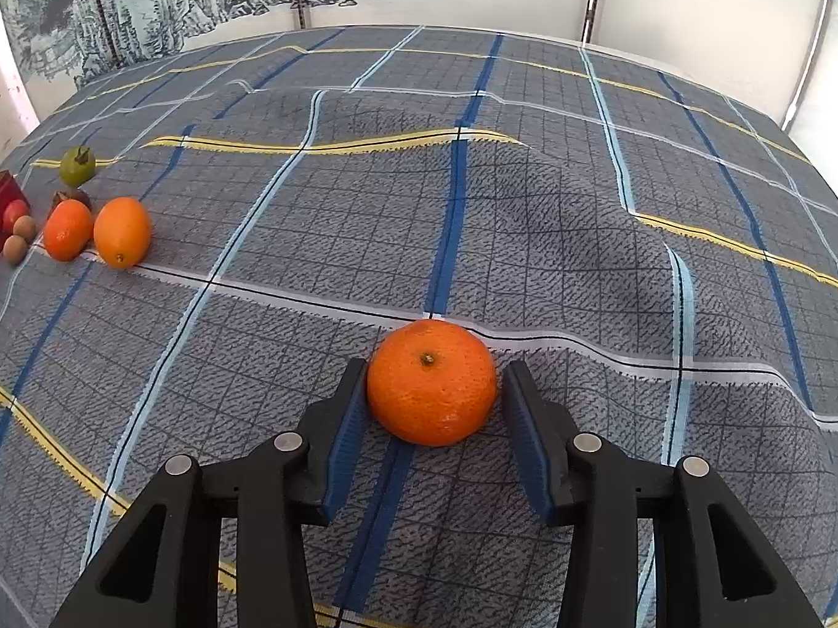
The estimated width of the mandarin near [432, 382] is 38 millimeters.
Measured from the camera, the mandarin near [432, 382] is 99 millimeters away.
